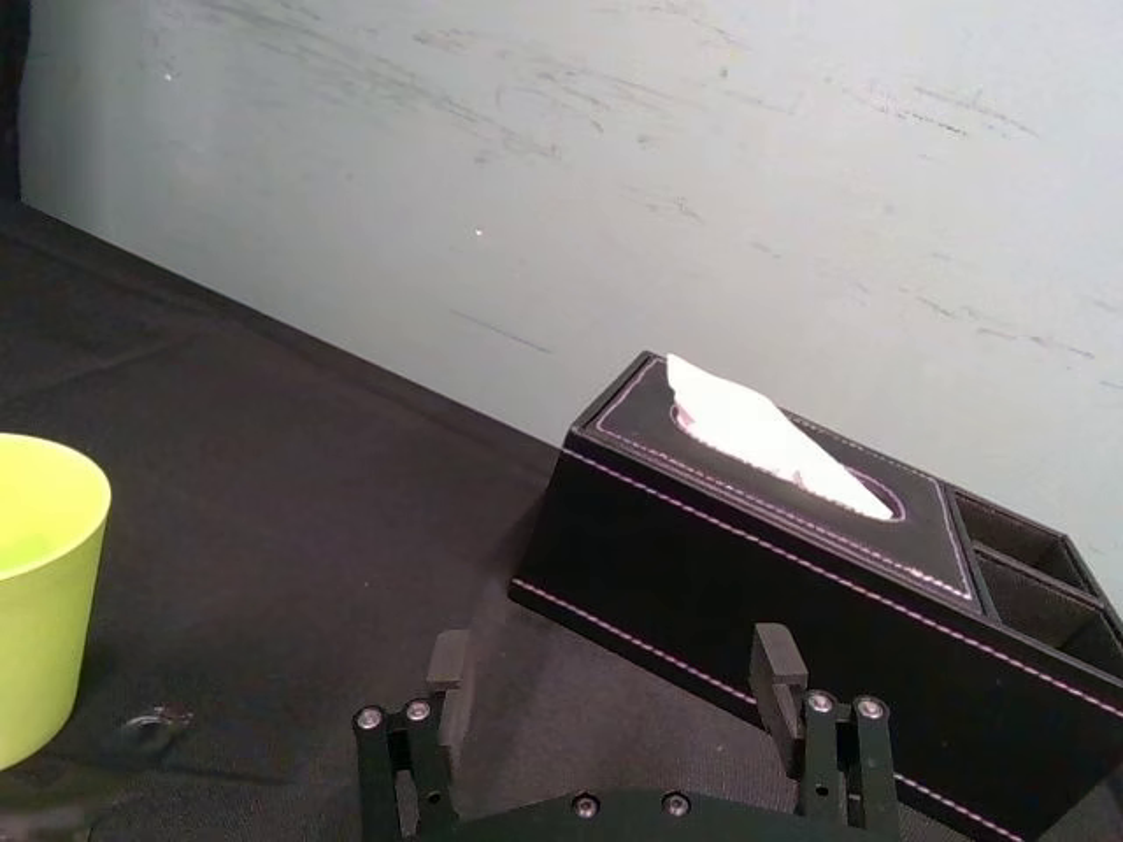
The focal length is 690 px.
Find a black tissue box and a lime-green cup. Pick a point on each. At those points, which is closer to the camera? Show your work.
Black tissue box: at (801, 590), depth ≈ 26.8 cm
Lime-green cup: at (41, 597), depth ≈ 16.8 cm
Compare the depths: 16.8 < 26.8
Closer: lime-green cup
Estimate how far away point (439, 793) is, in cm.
13.8
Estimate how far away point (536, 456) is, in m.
0.436
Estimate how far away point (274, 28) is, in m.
0.686
